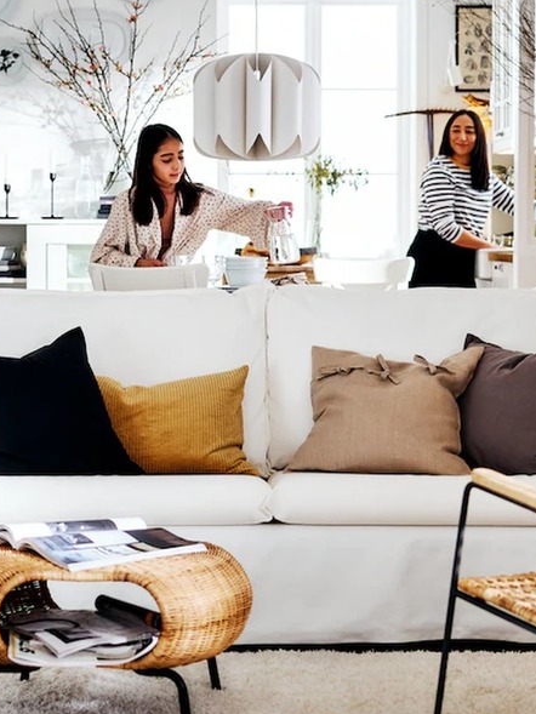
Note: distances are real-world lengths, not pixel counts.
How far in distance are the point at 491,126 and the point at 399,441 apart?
20.2ft

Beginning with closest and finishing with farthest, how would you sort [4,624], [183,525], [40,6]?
[4,624]
[183,525]
[40,6]

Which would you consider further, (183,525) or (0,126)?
(0,126)

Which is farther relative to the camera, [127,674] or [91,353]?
[91,353]

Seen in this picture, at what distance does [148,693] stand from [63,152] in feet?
15.1

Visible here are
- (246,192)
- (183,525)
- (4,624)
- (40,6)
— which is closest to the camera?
(4,624)

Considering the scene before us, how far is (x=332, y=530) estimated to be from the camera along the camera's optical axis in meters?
3.25

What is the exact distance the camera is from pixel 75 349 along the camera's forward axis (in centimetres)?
351

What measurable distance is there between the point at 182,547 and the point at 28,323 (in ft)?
3.97

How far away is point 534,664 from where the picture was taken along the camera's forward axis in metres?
3.11

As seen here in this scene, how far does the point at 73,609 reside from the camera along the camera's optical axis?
3.13 metres

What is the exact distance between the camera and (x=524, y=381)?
11.3ft

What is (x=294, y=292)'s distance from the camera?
3.83m

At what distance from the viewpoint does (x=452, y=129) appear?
5.72 m

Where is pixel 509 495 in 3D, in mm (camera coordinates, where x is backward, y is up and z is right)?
(-2254, -232, 407)

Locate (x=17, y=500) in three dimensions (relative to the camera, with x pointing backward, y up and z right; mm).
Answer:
(-3214, -341, -598)

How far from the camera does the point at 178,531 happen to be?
322cm

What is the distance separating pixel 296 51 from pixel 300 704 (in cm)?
746

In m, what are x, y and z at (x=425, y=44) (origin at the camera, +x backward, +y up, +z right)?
(-9.48, 2.23, 1.12)

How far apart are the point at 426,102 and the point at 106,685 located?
7194mm

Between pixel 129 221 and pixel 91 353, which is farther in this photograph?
pixel 129 221

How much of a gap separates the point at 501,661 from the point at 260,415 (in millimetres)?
961

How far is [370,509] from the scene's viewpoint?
10.6 feet
